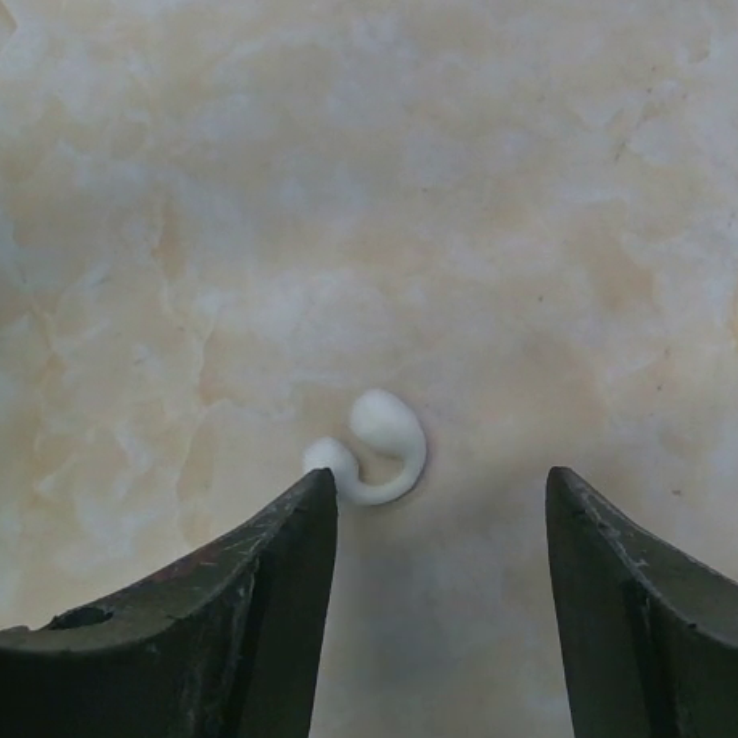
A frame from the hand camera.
Q1. Depth to the tiny white rounded plastic earbud at column 386, row 425, please. A rough figure will do. Answer in a sentence.
A1. The camera's distance to the tiny white rounded plastic earbud at column 386, row 425 comes out to 16 centimeters.

